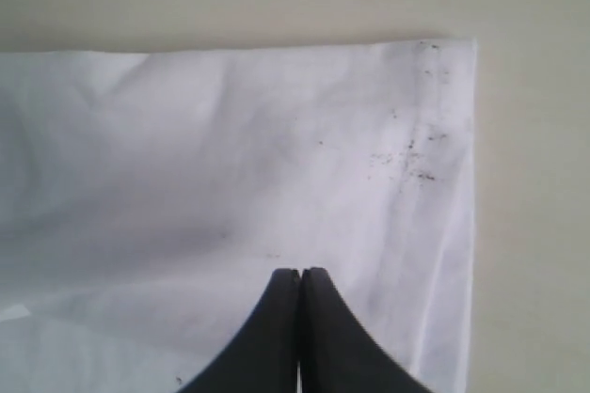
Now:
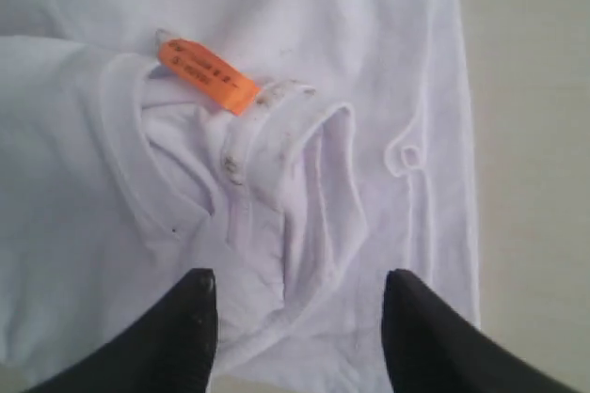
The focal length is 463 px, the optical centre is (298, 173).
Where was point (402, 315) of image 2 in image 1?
on the gripper
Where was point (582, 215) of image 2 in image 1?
out of view
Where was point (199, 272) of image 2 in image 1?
on the gripper
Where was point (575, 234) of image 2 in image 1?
out of view
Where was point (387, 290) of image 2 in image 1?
on the gripper
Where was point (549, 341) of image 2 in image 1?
out of view
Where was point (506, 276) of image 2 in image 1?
out of view
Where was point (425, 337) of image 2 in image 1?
on the gripper
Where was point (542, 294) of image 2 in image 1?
out of view
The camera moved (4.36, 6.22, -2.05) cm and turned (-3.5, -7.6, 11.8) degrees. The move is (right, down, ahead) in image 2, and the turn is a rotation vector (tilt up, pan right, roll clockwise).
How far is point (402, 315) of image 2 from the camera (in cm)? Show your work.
Match in image 1: it moves with the camera, so can't triangulate
Depth by eye ≈ 10.1 cm
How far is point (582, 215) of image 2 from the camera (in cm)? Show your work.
Match in image 1: out of view, so can't triangulate
Depth by eye ≈ 16.5 cm
